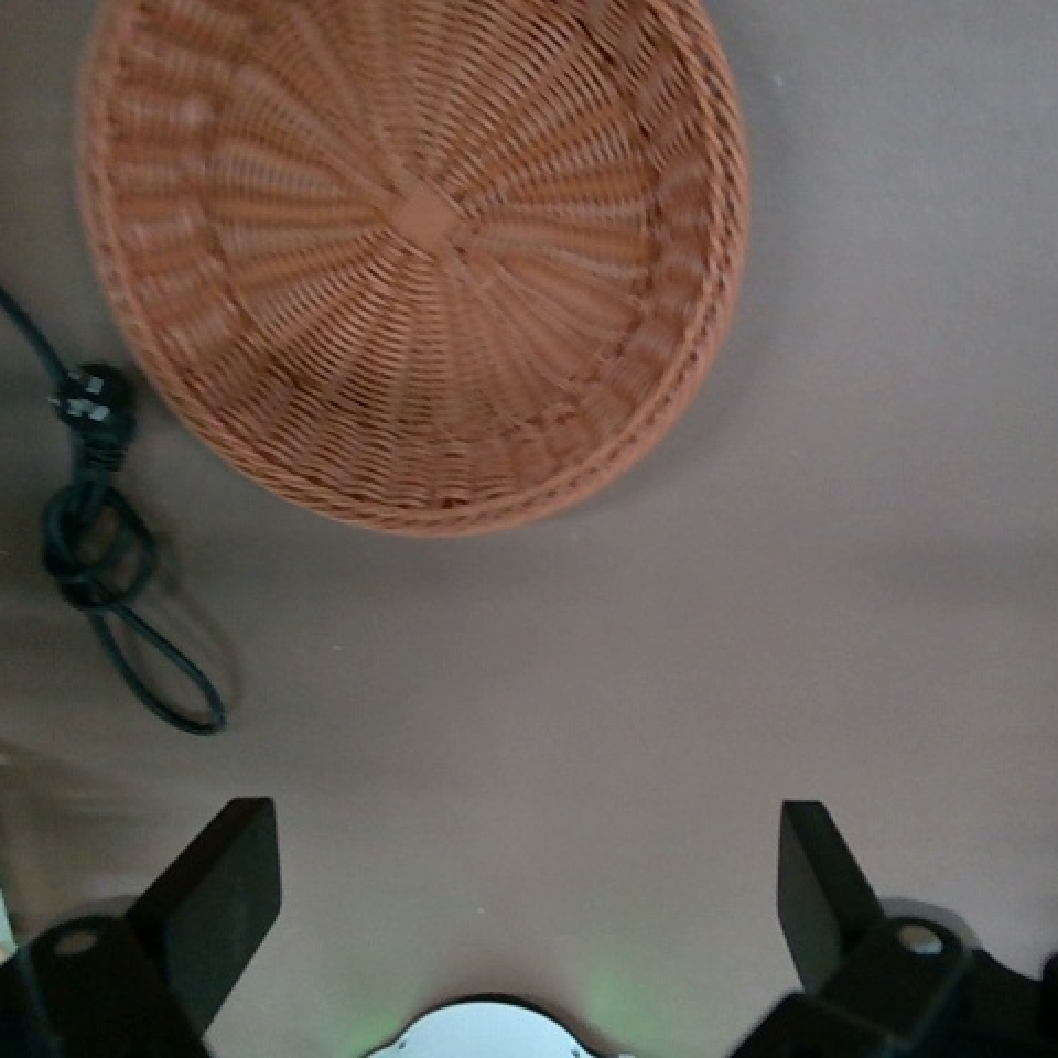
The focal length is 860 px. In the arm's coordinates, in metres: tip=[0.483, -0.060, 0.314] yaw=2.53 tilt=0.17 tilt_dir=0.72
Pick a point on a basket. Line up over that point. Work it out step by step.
Basket: pixel (413, 245)
Going straight down, the gripper lands at: (591, 472)
Gap right in the picture ≈ -0.088 m
Gap up in the picture ≈ 0.104 m
Picture right, in the arm's axes = (cos(yaw), sin(yaw)) = (cos(2.53), sin(2.53)) = (-0.819, 0.574)
Picture up, in the arm's axes = (-sin(yaw), cos(yaw)) = (-0.574, -0.819)
Move = gap right * picture right + gap up * picture up = -0.088 * (-0.819, 0.574) + 0.104 * (-0.574, -0.819) = (0.012, -0.136) m
New position = tip + move = (0.483, -0.060) + (0.012, -0.136) = (0.495, -0.196) m
Length of the move = sqrt(0.012^2 + (-0.136)^2) = 0.137 m
Lined up to begin with (within 0.02 m)? 0.137 >= 0.02, so no
